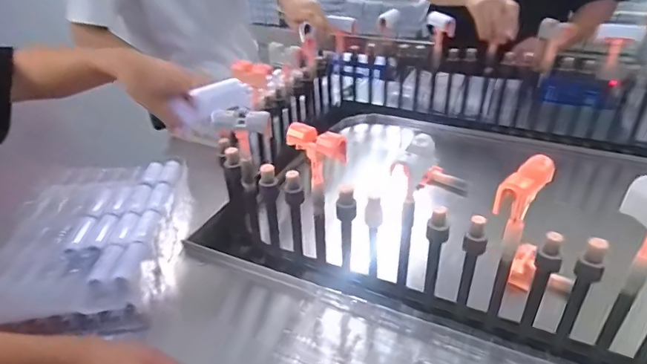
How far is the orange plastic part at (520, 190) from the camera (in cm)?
43.5
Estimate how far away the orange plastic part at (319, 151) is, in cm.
52.0
